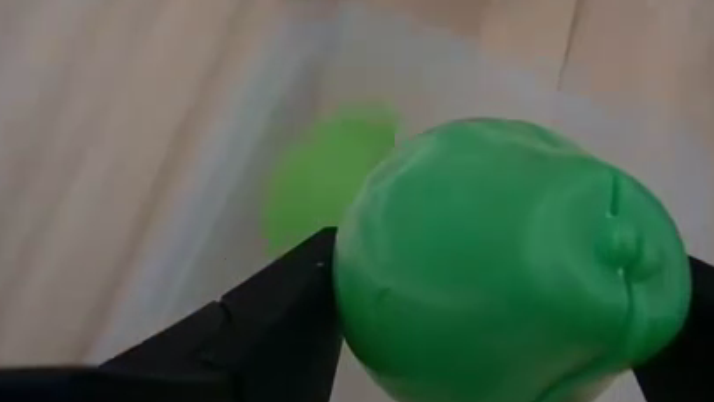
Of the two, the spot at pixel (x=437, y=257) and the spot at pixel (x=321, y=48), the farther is the spot at pixel (x=321, y=48).
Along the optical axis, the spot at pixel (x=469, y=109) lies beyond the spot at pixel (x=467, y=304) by 8 inches.
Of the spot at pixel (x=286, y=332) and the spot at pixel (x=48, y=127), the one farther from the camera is the spot at pixel (x=48, y=127).
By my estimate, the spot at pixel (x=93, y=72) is 11 inches from the camera.
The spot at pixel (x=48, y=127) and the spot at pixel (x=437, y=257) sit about 10 inches from each other.
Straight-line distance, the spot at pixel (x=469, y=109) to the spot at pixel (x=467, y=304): 8 inches.
